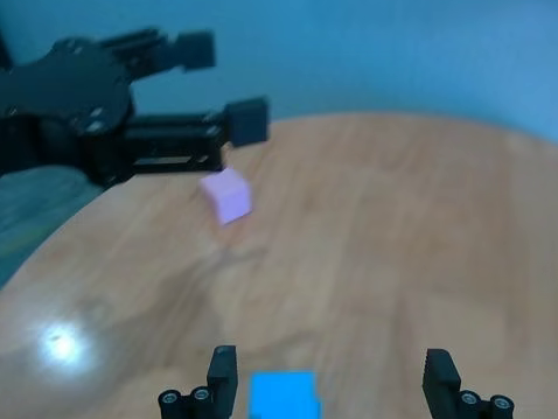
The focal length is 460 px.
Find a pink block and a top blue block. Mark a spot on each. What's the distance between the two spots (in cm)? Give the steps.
Pink block: pixel (228, 195), depth ≈ 37.1 cm
Top blue block: pixel (284, 412), depth ≈ 21.5 cm
Gap in the image plane ≈ 12.6 cm
Depth gap = 37.1 - 21.5 = 15.6 cm
Straight-line distance = sqrt(gap in the image plane^2 + depth gap^2) = sqrt(12.6^2 + 15.6^2) = 20.1 cm
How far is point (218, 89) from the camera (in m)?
0.876
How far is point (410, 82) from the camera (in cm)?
55.6
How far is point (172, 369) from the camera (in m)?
0.294
